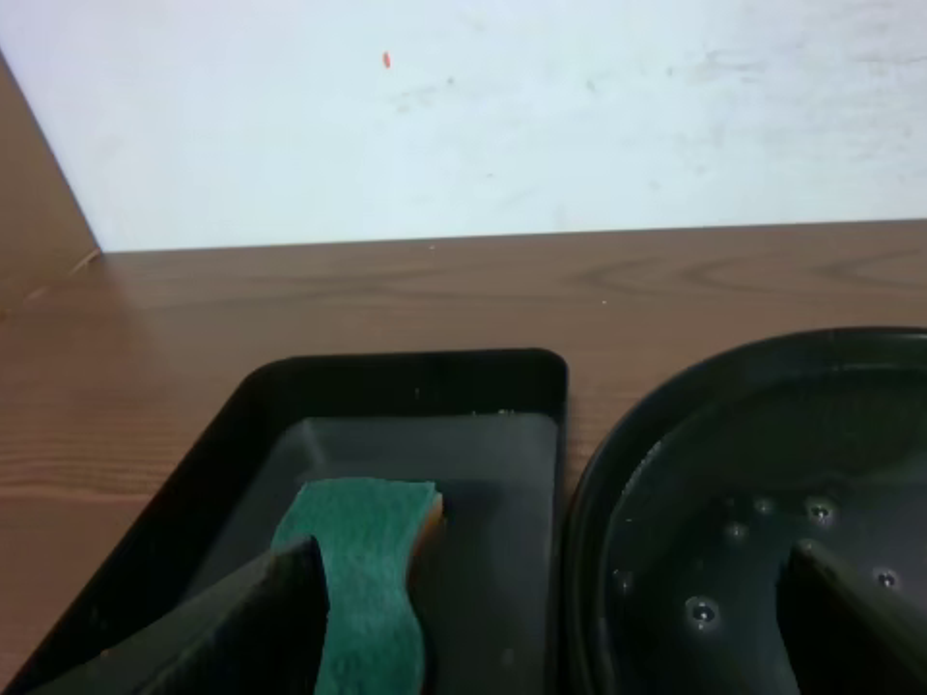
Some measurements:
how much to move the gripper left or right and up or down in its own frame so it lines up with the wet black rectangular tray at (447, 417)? Move 2.5 inches to the left and 5.2 inches down.
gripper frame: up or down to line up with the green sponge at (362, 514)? For pointing at the green sponge at (362, 514), the required vertical shift in the gripper's frame is down.
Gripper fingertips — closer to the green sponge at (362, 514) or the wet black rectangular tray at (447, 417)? I'd say the green sponge.
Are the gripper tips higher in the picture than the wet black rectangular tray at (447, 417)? No.
